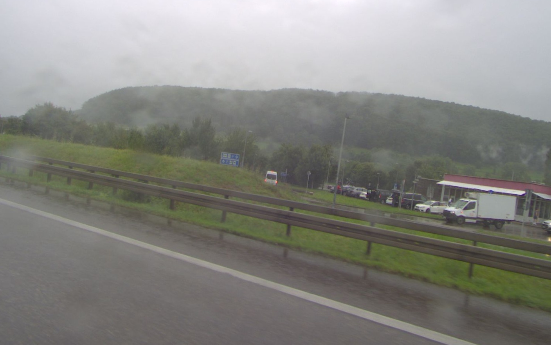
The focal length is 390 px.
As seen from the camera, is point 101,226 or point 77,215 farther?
point 77,215

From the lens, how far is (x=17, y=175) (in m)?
15.6

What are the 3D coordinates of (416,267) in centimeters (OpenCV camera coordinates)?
(283, 184, 774)

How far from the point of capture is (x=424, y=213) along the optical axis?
3866 centimetres

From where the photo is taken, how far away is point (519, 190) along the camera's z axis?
45.4 meters

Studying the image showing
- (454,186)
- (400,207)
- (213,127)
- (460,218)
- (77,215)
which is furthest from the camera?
(213,127)

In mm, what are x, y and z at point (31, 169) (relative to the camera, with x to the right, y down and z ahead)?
(-9681, -98, 15299)

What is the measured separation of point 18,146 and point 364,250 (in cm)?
2179

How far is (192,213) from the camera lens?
10.8m

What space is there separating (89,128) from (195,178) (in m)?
66.2

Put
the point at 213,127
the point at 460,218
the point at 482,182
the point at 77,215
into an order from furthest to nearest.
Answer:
the point at 213,127 → the point at 482,182 → the point at 460,218 → the point at 77,215

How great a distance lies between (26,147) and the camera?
21.5m

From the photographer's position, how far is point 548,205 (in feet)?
155

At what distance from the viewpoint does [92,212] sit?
9279 millimetres

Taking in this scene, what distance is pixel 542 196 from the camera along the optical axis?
4575 centimetres

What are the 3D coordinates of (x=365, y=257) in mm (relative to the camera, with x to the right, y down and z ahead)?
(1907, 1735, 8202)

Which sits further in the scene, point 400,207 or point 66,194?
point 400,207

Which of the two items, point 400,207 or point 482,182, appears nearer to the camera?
point 400,207

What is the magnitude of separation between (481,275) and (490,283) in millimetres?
1716

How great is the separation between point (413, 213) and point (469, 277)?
32.7 m

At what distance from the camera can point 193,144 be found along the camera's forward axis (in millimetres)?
60224

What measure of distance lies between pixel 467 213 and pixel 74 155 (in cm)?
3169

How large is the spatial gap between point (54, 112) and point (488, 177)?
7082 cm
